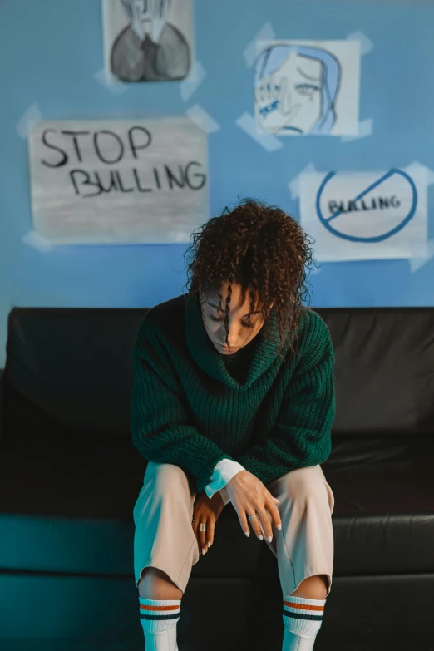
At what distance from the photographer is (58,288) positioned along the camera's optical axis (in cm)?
212

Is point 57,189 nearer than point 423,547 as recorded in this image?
No

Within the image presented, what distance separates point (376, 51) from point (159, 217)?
0.84 m

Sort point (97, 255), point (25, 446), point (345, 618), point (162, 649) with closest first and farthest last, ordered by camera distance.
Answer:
point (162, 649)
point (345, 618)
point (25, 446)
point (97, 255)

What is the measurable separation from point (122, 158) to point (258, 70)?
1.64ft

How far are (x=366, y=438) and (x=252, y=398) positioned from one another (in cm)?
60

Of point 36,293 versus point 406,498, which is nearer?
point 406,498

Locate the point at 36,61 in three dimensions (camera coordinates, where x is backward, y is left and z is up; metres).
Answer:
(-2.01, 0.55, 0.81)

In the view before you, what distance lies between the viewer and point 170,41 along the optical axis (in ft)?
6.52

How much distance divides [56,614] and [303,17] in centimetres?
177

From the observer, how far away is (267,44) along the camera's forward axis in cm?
200

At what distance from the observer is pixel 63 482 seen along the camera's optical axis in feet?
4.98

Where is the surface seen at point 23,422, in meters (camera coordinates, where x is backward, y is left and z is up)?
(-1.87, 0.55, -0.28)

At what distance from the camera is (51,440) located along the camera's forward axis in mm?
1841

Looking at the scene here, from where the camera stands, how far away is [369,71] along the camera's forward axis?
6.66 ft

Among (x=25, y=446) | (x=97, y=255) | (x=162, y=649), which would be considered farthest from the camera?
(x=97, y=255)

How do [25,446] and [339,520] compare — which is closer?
[339,520]

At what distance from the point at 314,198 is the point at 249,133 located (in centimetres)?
29

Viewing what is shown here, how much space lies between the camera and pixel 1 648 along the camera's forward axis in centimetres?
145

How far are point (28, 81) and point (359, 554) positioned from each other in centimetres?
164

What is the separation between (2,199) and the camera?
82.0 inches

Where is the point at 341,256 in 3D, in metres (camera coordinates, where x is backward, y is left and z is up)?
(-2.12, -0.40, 0.22)

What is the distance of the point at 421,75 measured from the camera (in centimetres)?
204
